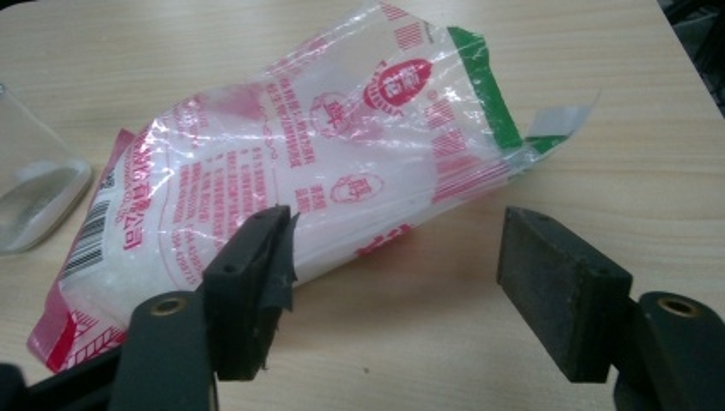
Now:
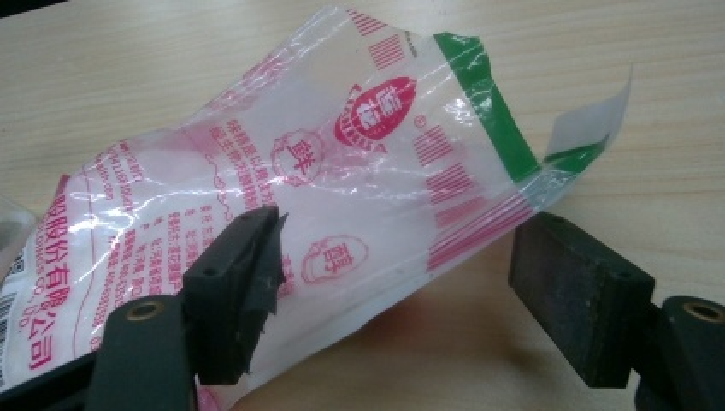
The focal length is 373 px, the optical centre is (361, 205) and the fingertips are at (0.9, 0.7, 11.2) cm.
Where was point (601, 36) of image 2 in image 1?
[576, 54]
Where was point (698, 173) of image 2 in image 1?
[635, 158]
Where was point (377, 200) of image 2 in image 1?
[392, 151]
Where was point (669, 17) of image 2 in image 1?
[631, 43]
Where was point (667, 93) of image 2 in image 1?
[622, 100]
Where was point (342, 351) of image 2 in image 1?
[358, 268]
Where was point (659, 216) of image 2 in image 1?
[602, 187]
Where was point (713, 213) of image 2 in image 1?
[642, 185]
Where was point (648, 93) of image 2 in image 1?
[607, 99]
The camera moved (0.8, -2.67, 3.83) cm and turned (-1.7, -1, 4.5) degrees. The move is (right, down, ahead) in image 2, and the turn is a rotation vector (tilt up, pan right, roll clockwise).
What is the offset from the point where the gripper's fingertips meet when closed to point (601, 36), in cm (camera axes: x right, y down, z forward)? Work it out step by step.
Match in image 1: (576, 54)
Lens distortion: small
Without the rotation = (576, 54) rotated by (1.7, 1, -4.5) degrees = (574, 22)
Shift in x = 574 - 601 = -27 px
Pixels from centre = 574 - 361 = 213 px
Depth = (focal length * move right - pixels from centre * move ahead) / shift = (373 * 0.8 - 213 * 3.83) / (-27) = (298.4 - 815.79) / (-27) = -517.39 / (-27) = 19.2 cm
Right of the camera = (x - centre x) * depth / focal length = (601 - 361) * 19.2 / 373 = 12.4 cm
Down from the camera = (y - centre y) * depth / focal length = (36 - 205) * 19.2 / 373 = -8.7 cm
Offset = (right, down, depth) - fingertips = (12.4, -8.7, 19.2) - (0.9, 0.7, 11.2) = (11.5, -9.4, 8.0) cm
Between the fingers? no
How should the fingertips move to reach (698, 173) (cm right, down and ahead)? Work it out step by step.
Match in image 1: (635, 158)
Lens distortion: small
Without the rotation = (635, 158) rotated by (1.7, 1, -4.5) degrees = (642, 124)
Shift in x = 642 - 698 = -56 px
Pixels from centre = 642 - 361 = 281 px
Depth = (focal length * move right - pixels from centre * move ahead) / shift = (373 * 0.8 - 281 * 3.83) / (-56) = (298.4 - 1076.23) / (-56) = -777.83 / (-56) = 13.9 cm
Right of the camera ~ 12.7 cm
Down from the camera ~ -1.2 cm
Offset = (right, down, depth) - fingertips = (12.7, -1.2, 13.9) - (0.9, 0.7, 11.2) = (11.8, -1.9, 2.7) cm
Between the fingers? no
